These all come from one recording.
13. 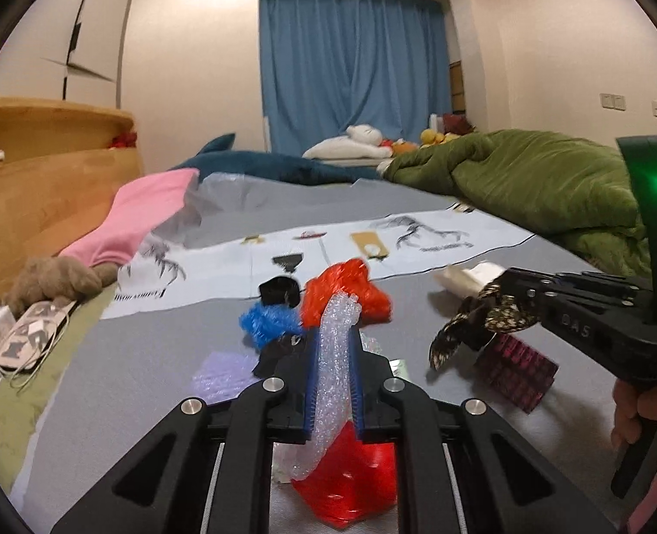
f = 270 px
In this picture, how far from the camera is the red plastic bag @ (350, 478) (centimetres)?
It's about 12.0 centimetres away.
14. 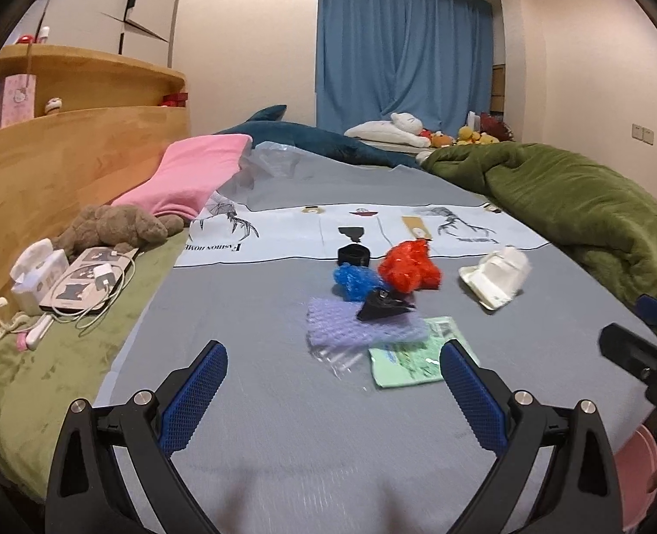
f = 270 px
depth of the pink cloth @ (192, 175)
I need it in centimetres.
72.6 centimetres, roughly.
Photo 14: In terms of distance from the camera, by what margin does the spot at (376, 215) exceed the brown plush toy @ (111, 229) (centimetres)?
Roughly 23.6 centimetres farther from the camera.
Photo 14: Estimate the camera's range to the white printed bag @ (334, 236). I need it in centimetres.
I'd estimate 54.4 centimetres.
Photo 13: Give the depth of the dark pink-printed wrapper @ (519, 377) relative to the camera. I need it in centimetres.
Roughly 17.6 centimetres from the viewpoint.
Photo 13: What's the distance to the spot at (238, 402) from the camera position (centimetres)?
I'd say 6.6 centimetres.
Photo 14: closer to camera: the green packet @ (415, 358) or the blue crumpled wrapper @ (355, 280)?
Closer: the green packet
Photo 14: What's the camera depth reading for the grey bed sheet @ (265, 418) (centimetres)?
It's about 21.4 centimetres away.
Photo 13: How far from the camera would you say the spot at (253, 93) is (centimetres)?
Estimated at 107.7 centimetres.
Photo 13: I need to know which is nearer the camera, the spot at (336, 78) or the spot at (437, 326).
I'd say the spot at (437, 326).
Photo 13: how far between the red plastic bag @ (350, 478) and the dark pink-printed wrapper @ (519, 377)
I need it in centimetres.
They're about 16.8 centimetres apart.
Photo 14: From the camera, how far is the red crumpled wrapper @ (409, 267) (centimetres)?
It's 33.4 centimetres away.
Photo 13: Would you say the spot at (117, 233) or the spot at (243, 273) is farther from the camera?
I'd go with the spot at (117, 233).
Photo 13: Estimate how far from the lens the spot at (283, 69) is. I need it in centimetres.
Around 156.3 centimetres.
